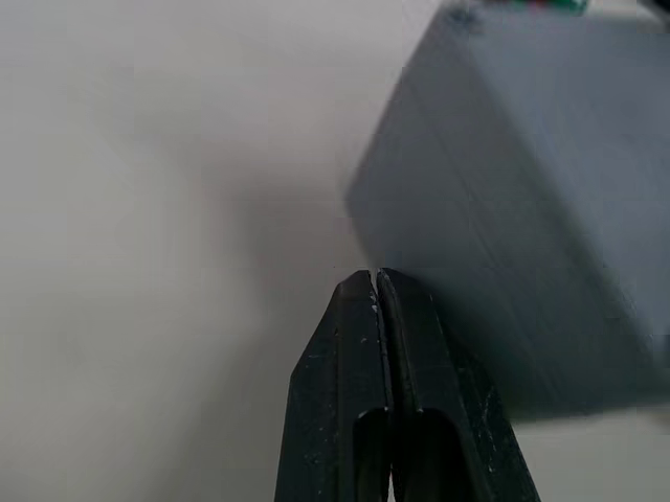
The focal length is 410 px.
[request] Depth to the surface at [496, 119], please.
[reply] 6.6 cm
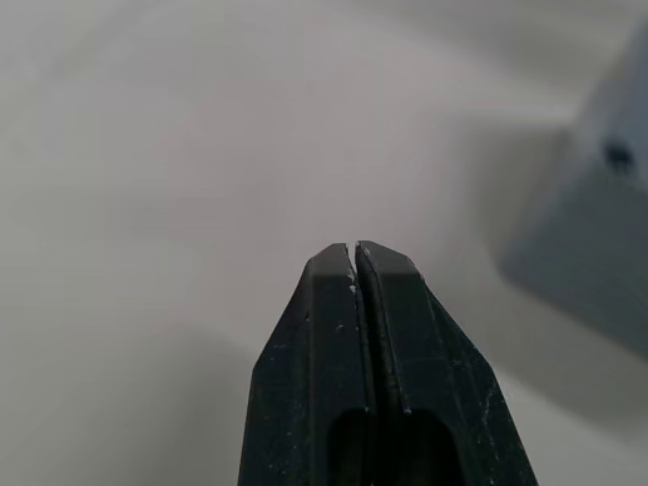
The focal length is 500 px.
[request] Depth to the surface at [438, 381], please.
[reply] 6.1 cm
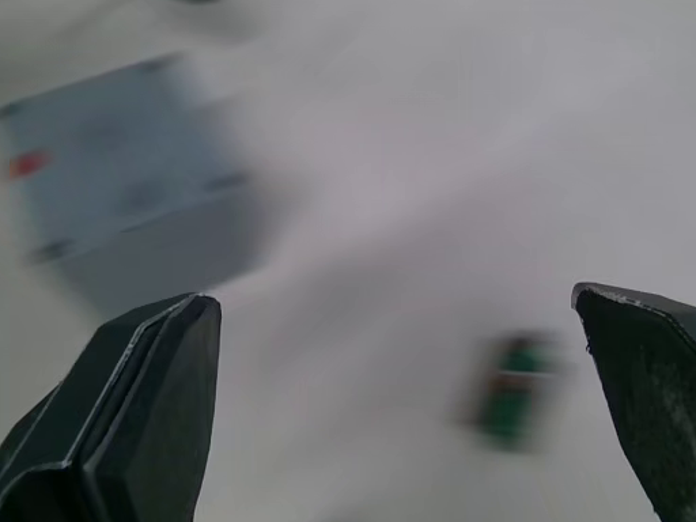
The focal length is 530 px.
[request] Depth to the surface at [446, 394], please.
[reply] 19.8 cm
